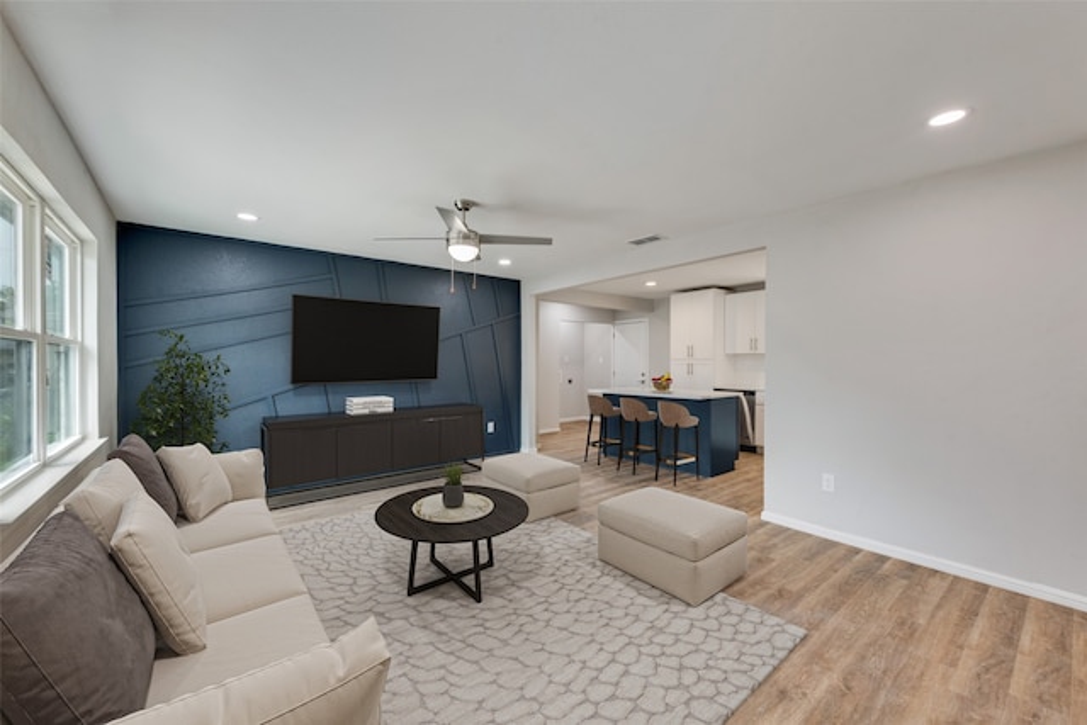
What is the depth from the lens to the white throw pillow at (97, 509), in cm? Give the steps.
Edge pixels: (131, 470), (84, 523)
Actual size parallel to the image plane: about 22.6 cm
Size in pixels = sqrt((131 - 84)^2 + (523 - 470)^2) = 71 px
Focal length: about 460 px
Depth = focal length * actual size / size in pixels = 460 * 22.6 / 71 = 146.4 cm
